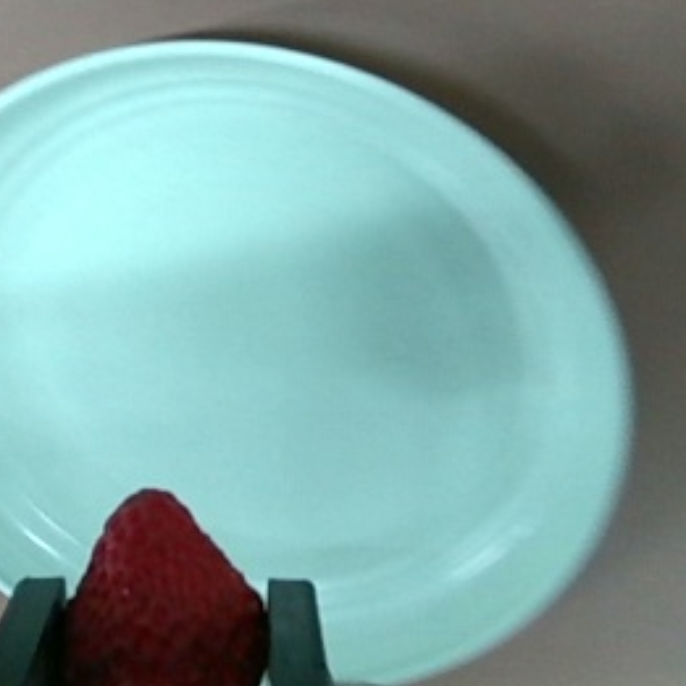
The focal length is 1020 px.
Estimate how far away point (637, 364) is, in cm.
26.0
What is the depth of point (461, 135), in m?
0.22
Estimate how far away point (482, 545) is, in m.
0.28
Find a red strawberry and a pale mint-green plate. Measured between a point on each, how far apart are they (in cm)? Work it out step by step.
Red strawberry: pixel (161, 645), depth ~ 13.9 cm
Pale mint-green plate: pixel (245, 306), depth ~ 26.9 cm
Offset across the image ~ 4.2 cm
Depth offset = 26.9 - 13.9 = 13.0 cm
Straight-line distance = sqrt(offset across the image**2 + depth offset**2) = sqrt(4.2**2 + 13.0**2) = 13.7 cm
